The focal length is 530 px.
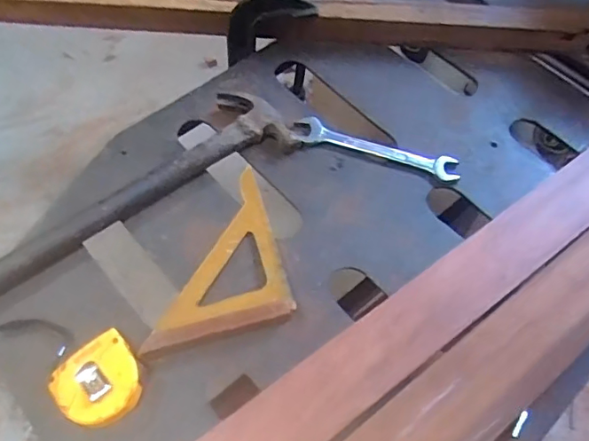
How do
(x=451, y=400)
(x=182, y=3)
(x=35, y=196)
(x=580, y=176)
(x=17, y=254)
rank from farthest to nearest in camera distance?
1. (x=35, y=196)
2. (x=182, y=3)
3. (x=580, y=176)
4. (x=17, y=254)
5. (x=451, y=400)

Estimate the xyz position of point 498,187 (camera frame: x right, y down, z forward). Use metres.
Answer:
(0.220, -0.036, 0.578)

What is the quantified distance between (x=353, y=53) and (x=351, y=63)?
24 mm

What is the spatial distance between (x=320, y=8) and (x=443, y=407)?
0.47 meters

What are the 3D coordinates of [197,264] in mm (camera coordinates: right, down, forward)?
(-95, 43, 522)

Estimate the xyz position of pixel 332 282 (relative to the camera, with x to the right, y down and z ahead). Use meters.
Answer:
(0.037, 0.060, 0.518)

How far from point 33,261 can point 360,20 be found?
1.509 ft

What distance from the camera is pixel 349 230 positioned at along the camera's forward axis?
0.55 meters

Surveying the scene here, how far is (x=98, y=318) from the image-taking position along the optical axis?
1.629ft

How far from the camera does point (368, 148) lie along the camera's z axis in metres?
0.60

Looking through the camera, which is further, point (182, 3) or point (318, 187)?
point (182, 3)

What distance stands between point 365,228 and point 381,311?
0.11 meters

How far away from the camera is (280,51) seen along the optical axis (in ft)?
2.25

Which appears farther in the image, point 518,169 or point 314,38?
point 314,38

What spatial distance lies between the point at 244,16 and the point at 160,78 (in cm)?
111.3

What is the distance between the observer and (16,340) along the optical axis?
47.8 centimetres

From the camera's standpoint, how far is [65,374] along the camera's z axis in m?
0.44

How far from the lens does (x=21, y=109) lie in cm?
162.2

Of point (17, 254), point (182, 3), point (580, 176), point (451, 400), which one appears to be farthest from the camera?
point (182, 3)

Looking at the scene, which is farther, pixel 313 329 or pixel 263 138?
pixel 263 138

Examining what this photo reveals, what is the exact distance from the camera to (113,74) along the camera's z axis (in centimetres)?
167.2

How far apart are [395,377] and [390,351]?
2.2 cm

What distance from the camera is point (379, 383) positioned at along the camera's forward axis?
43.8 centimetres
